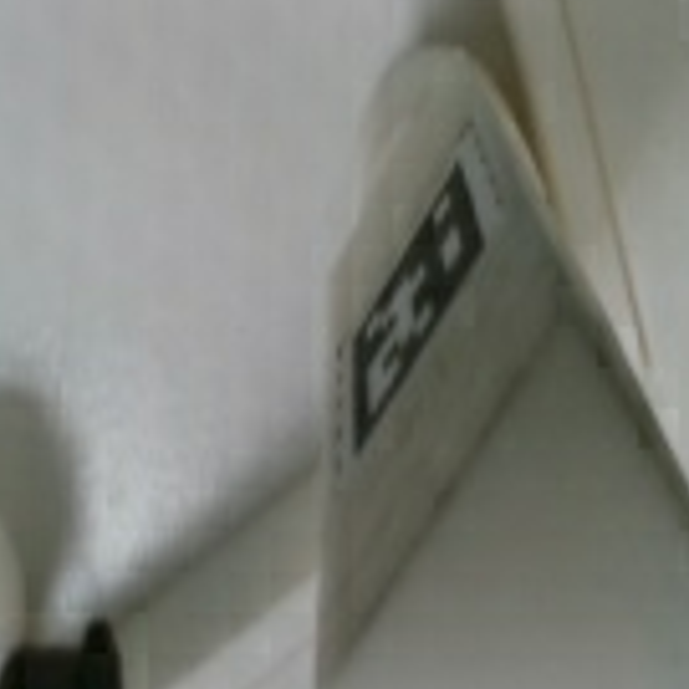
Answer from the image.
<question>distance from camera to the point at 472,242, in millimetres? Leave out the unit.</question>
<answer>88</answer>
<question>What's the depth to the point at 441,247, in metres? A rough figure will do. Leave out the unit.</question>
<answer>0.10</answer>
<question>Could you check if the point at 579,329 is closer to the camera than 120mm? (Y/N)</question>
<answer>Y.</answer>
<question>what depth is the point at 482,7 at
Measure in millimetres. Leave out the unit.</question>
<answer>149</answer>
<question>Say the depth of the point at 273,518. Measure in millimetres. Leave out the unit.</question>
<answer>167</answer>
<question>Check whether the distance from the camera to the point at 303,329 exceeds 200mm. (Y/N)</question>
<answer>N.</answer>
